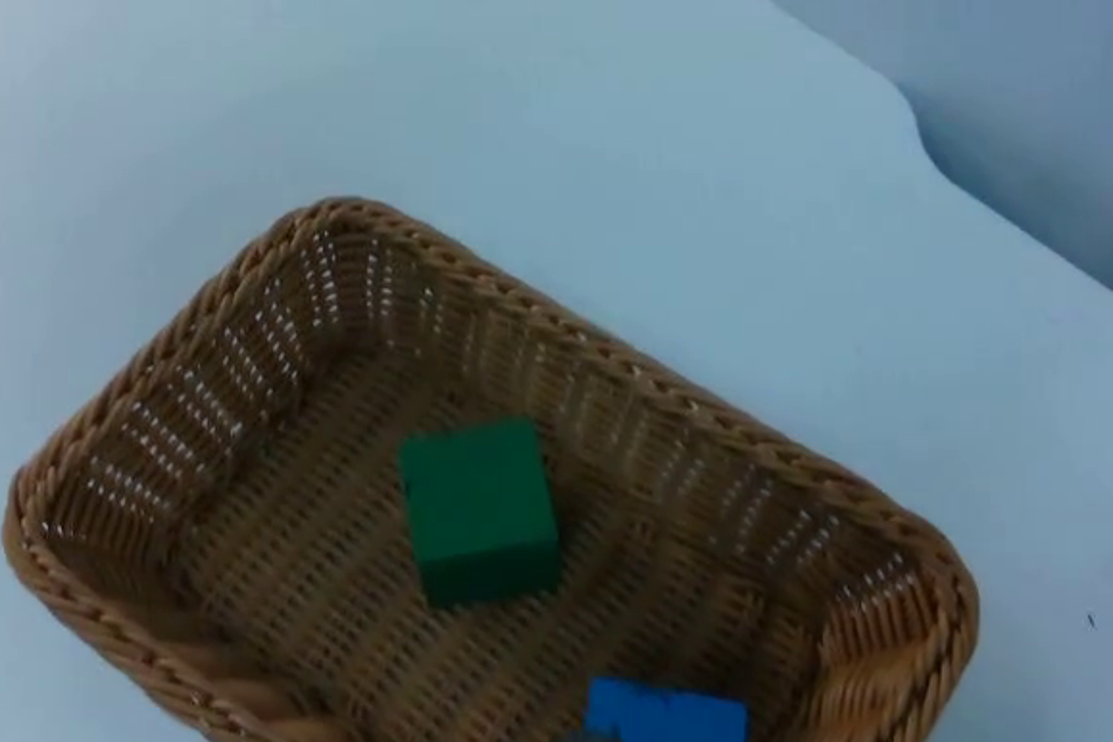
To give the green cube @ (483, 527) more sideways clearance from the blue cube @ (683, 739), which way should the green cube @ (483, 527) be slid in the image, left or right?
A. left
B. right
Answer:
A
Starting at the green cube @ (483, 527) and applying the offset to the blue cube @ (683, 739) twice, on which side of the blue cube @ (683, 739) do you land, left or right?
A. right
B. left
Answer:
A
